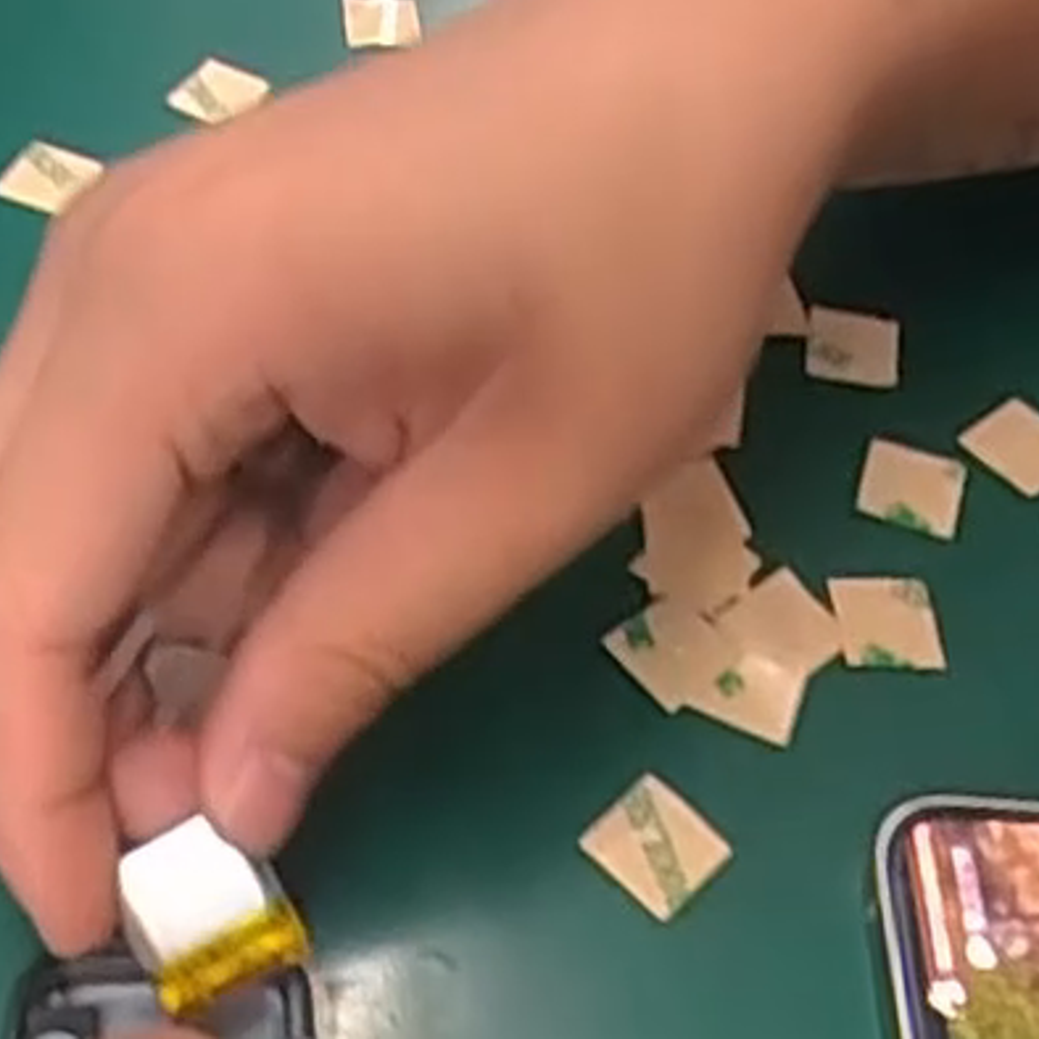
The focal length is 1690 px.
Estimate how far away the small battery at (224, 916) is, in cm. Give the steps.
Endpoints: (166, 830), (244, 984)
True span ≈ 2.1 cm
Apparent span = √((244 − 166)² + (984 − 830)²) = 173 px
Distance from the camera = focal length × true span / apparent span = 1690 × 2.1 / 173 = 20.5 cm
